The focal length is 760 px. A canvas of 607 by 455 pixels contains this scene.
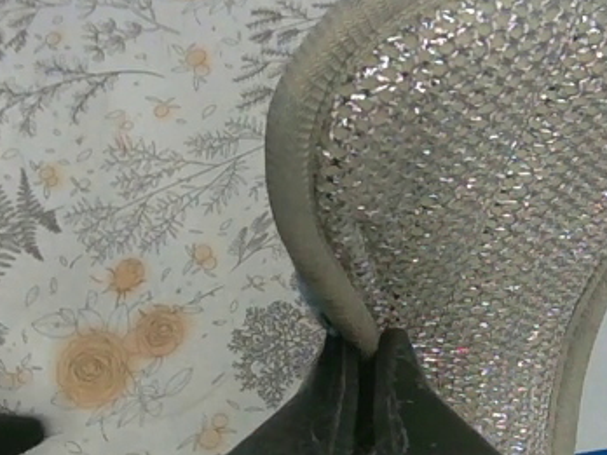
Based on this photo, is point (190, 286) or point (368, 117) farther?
point (190, 286)

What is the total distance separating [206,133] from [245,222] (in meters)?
0.06

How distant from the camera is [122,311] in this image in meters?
0.44

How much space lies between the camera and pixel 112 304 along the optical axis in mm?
444

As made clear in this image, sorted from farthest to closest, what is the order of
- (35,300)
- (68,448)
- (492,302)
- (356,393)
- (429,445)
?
(35,300)
(68,448)
(492,302)
(356,393)
(429,445)

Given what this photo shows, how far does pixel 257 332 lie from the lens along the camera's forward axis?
1.423 feet

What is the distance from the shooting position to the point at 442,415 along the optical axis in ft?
0.32

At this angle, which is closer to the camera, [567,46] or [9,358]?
[567,46]

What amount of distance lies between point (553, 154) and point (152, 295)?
34.6cm

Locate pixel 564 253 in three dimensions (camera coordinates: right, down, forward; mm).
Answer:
(49, 5, 137)

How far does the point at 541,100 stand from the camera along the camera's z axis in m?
0.12

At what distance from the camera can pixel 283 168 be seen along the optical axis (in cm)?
12.3

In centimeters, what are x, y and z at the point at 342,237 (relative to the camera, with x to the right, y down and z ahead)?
(0.7, 0.2, 13.0)

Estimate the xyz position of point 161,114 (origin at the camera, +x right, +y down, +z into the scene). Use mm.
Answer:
(-87, -70, 481)

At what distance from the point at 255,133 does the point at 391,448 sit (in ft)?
1.30

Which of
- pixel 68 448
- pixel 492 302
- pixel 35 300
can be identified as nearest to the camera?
pixel 492 302

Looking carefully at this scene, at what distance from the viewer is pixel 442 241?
5.23 inches

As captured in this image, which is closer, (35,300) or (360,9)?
(360,9)

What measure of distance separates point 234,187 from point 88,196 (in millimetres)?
88

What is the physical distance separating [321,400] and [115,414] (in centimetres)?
34.5

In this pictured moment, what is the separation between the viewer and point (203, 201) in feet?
1.51

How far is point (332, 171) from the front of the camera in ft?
0.41

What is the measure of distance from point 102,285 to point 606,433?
11.28 inches
